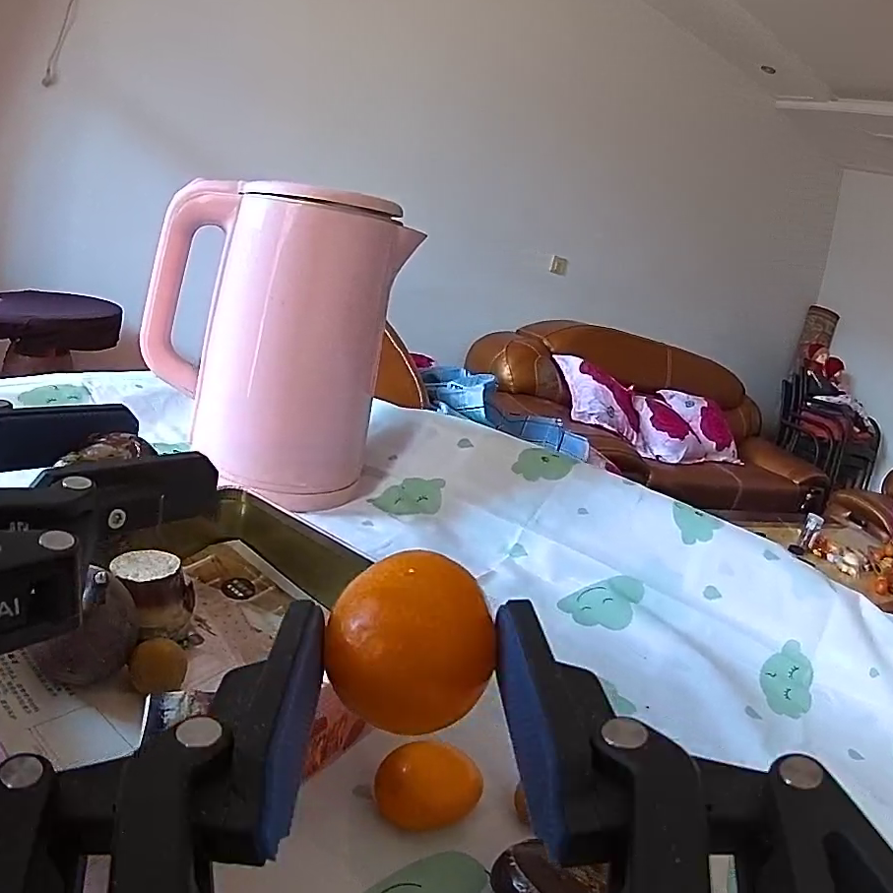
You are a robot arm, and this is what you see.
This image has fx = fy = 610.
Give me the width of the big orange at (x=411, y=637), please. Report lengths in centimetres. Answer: 3.4 cm
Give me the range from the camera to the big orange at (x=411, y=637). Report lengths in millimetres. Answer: 109 mm
